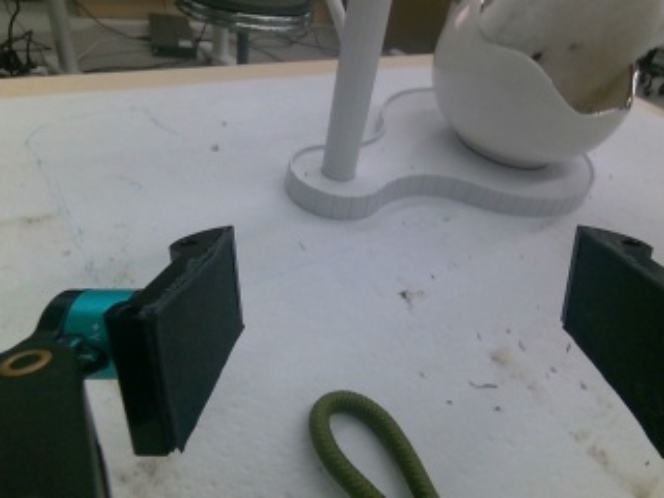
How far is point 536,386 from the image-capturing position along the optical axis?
0.185 m

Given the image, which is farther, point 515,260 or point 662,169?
point 662,169

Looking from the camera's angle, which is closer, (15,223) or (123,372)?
(123,372)

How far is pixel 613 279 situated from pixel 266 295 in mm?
142

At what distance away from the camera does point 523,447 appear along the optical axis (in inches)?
6.43

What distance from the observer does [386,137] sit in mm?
311

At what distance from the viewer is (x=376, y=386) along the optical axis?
0.173 m

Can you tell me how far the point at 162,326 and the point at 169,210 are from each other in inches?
6.86

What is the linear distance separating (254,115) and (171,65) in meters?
1.753

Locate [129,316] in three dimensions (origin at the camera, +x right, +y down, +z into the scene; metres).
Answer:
(-0.030, 0.010, 0.070)

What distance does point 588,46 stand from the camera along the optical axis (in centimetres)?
26.2

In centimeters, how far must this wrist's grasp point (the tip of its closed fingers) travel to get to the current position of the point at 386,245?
13.1

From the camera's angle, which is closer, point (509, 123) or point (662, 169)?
point (509, 123)

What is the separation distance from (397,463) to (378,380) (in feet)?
0.107

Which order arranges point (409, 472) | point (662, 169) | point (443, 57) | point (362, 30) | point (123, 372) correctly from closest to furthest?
point (123, 372) → point (409, 472) → point (362, 30) → point (443, 57) → point (662, 169)

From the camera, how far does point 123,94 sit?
319 mm

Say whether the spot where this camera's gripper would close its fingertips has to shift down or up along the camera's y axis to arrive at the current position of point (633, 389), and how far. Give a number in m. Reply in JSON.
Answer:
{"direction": "down", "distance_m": 0.020}

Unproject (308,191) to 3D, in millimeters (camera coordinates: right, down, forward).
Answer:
(-13, -31, 248)

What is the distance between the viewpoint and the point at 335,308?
7.90 inches

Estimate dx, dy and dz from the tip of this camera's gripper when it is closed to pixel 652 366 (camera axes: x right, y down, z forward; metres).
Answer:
(0.038, 0.014, -0.036)

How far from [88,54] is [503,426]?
207.5cm

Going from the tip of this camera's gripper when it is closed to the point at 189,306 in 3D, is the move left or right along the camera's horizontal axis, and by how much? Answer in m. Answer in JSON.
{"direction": "left", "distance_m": 0.043}

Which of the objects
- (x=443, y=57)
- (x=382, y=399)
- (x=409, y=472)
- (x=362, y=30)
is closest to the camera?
(x=409, y=472)

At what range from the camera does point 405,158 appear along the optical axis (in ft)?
0.950

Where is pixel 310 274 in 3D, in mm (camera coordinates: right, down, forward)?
(-10, 12, 214)

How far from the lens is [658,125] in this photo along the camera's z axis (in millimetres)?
504

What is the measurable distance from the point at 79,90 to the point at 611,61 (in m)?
0.354
